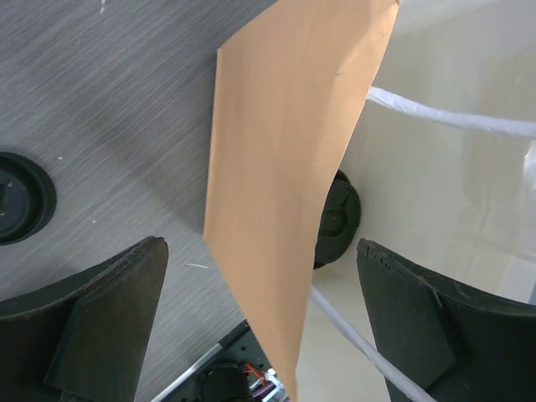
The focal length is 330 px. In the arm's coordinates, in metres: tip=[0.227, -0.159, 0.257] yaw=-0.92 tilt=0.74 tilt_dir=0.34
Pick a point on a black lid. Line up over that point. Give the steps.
Black lid: pixel (27, 188)
Spot straight below the gripper: (205, 180)
Gap right in the picture ≈ -0.169 m
Gap up in the picture ≈ 0.001 m
Picture right, in the arm's axes = (cos(yaw), sin(yaw)) = (cos(-0.92), sin(-0.92)) = (0.606, -0.796)
Picture up, in the arm's axes = (-sin(yaw), cos(yaw)) = (0.796, 0.606)
Move = gap right × picture right + gap up × picture up = -0.169 × (0.606, -0.796) + 0.001 × (0.796, 0.606) = (-0.102, 0.135) m
New position = tip + move = (0.227, -0.159) + (-0.102, 0.135) = (0.125, -0.024) m
Length of the move = √((-0.102)² + 0.135²) = 0.169 m
Already lined up (within 0.02 m)? 0.169 ≥ 0.02, so no
